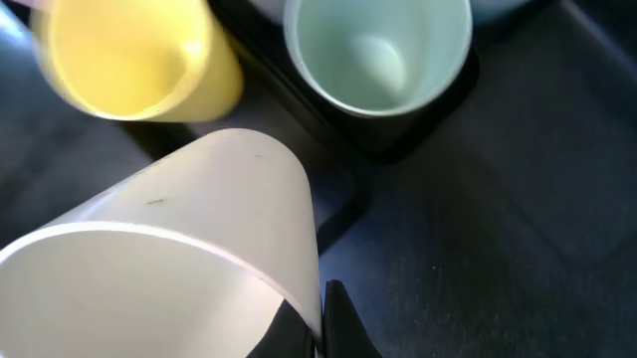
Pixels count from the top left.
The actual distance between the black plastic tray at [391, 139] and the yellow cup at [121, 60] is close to 160 mm.
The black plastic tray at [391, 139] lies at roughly 214 mm from the camera.
